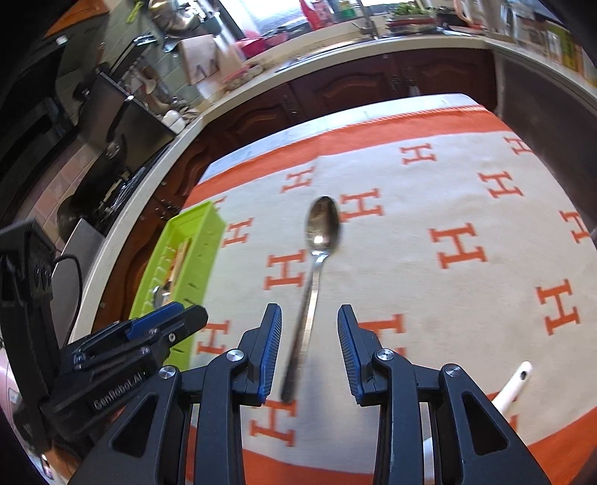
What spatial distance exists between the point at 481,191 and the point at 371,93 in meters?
0.624

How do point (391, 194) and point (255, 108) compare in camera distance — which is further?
point (255, 108)

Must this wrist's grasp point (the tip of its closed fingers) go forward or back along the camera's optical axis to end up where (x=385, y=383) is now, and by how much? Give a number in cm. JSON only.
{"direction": "back", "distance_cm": 6.0}

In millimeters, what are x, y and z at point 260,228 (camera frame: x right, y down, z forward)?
(-64, -36, 296)

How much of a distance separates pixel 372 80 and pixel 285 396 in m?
0.826

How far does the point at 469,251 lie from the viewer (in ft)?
0.551

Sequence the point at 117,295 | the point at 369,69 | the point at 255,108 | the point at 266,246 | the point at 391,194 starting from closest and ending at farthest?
the point at 391,194 → the point at 266,246 → the point at 117,295 → the point at 369,69 → the point at 255,108

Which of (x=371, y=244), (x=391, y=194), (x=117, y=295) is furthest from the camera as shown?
(x=117, y=295)

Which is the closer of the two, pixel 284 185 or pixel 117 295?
pixel 284 185

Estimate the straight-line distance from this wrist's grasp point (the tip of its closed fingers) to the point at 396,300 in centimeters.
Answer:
8.5

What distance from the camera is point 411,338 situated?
0.505 ft

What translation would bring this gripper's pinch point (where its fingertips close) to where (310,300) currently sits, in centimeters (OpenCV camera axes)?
(0.0, 0.4, 7.9)

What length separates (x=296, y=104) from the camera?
0.656 meters

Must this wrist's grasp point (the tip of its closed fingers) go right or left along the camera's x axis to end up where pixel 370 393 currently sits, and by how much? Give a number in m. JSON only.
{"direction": "right", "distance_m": 0.020}

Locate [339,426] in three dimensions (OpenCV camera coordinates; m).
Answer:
(0.023, 0.128, 0.136)

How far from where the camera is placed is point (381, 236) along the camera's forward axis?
216 millimetres

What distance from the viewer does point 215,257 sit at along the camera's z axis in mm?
302

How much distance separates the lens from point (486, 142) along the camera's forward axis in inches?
8.75

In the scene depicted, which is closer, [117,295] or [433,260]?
[433,260]

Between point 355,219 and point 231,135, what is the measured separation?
2.502ft

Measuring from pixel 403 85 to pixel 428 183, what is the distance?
0.610 meters

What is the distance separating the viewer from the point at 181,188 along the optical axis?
0.609m

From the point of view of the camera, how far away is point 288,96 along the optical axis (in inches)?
24.90

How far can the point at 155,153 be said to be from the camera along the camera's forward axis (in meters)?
0.733

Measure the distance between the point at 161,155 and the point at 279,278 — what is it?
67.2 centimetres

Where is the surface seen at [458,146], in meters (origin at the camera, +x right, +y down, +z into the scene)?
(0.205, -0.150, 0.239)

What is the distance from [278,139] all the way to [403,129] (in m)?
0.271
